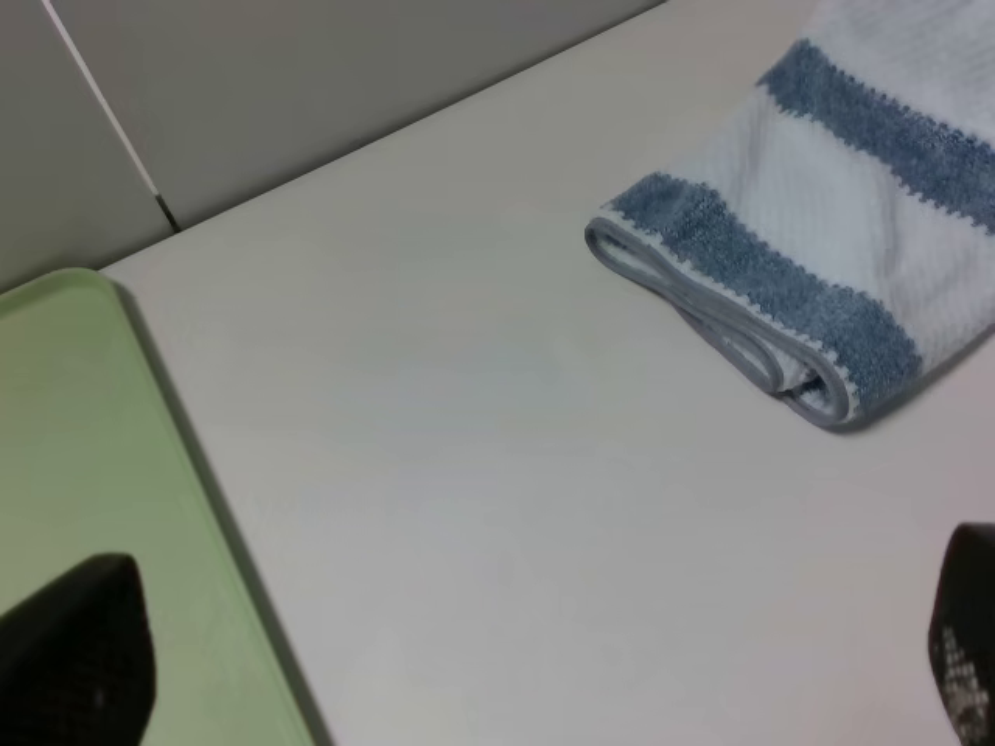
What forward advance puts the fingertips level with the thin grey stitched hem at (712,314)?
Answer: 0.350 meters
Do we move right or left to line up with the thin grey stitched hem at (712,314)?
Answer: Right
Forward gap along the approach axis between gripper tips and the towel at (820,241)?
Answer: 0.369 meters
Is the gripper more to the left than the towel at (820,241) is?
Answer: Yep
